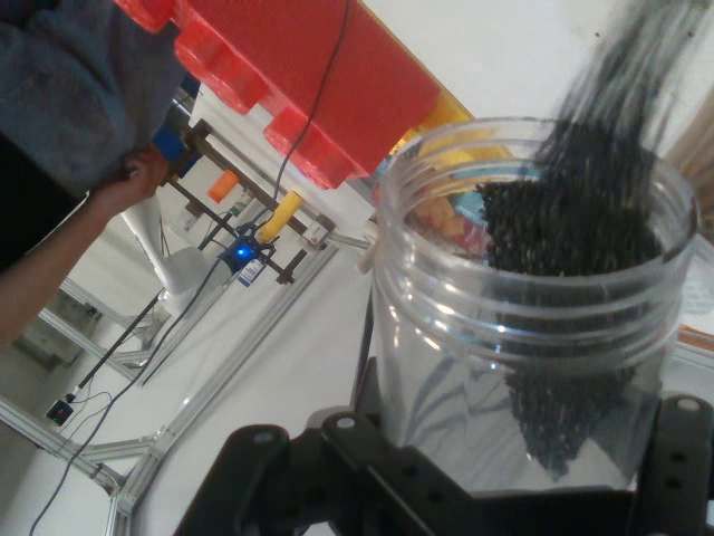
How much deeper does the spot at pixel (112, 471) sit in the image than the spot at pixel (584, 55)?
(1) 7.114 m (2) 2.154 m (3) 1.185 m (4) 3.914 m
2
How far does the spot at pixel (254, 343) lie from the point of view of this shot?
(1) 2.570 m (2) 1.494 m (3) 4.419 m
1
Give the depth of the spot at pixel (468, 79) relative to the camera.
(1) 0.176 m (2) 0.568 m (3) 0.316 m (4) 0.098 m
2
